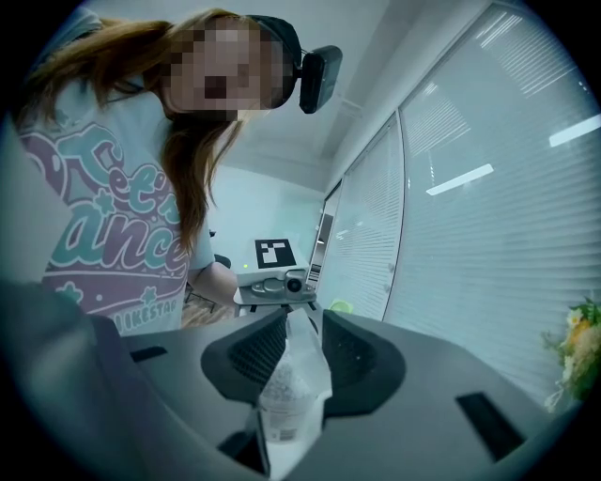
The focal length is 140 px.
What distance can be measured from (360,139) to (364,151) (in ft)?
1.047

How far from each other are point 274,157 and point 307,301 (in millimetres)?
3165

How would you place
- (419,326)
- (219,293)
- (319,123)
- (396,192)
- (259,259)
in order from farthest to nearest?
1. (319,123)
2. (396,192)
3. (419,326)
4. (219,293)
5. (259,259)

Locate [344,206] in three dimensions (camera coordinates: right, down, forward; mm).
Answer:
(438, -390, 1499)

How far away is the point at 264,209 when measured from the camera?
254.2 cm

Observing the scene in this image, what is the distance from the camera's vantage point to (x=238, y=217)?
2.486 meters

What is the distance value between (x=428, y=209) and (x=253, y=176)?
2859mm

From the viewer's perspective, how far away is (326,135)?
2223 mm

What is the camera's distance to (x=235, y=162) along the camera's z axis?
2.551 metres

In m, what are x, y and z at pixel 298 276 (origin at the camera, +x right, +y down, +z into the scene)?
(-0.007, 0.040, 0.160)

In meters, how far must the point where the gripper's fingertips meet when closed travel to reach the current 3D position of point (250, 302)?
0.070

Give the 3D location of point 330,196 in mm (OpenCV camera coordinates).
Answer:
(460, -797, 2430)

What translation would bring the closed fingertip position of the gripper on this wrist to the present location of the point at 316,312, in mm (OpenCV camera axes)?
(22, 28, 47)

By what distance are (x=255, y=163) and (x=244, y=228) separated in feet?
4.469

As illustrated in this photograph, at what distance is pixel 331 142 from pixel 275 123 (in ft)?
3.730

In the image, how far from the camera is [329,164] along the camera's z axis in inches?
110.64

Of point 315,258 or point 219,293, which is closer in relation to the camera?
point 219,293

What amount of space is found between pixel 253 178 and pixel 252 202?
521 mm

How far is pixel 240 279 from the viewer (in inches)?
6.21

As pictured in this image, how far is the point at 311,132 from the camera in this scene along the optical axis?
91.50 inches

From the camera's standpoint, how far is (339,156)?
2206 millimetres

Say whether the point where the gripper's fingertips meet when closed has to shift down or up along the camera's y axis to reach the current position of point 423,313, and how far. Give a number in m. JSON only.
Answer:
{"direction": "down", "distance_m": 0.193}

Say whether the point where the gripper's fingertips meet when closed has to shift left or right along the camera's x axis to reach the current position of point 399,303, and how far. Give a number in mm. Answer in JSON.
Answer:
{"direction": "right", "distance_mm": 398}

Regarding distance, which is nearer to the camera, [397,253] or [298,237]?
[397,253]

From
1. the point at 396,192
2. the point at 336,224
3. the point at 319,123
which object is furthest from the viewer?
the point at 319,123

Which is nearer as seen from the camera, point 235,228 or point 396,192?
point 396,192

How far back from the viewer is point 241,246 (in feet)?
7.995
